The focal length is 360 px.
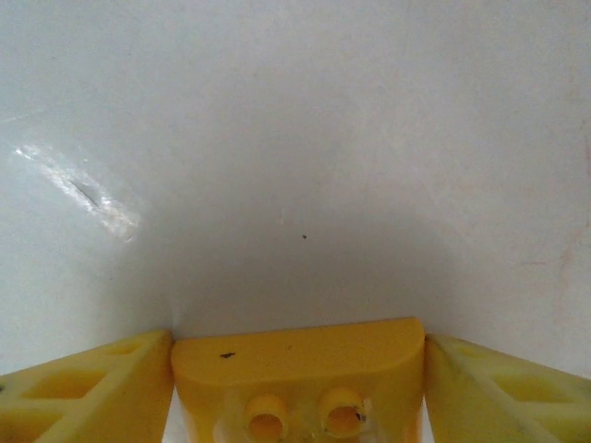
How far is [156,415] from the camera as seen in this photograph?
0.084 metres

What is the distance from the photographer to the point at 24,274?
8.6cm

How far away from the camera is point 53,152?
3.10 inches

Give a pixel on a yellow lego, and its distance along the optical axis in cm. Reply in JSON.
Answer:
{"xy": [300, 370], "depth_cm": 7.9}

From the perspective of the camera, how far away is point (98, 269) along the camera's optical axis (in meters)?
0.086

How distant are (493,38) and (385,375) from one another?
0.076 meters

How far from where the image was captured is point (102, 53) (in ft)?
0.242

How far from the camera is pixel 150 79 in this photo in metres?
0.076

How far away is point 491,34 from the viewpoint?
0.249 feet

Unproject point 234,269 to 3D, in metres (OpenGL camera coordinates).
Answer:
(-0.014, -0.012, -0.088)

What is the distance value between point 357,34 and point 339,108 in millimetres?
15

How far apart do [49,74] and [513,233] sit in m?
0.111

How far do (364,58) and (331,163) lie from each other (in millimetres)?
23

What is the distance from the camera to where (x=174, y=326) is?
0.300 ft

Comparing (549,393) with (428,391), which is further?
(428,391)

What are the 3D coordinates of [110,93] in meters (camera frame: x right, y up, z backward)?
(-0.039, 0.027, -0.076)
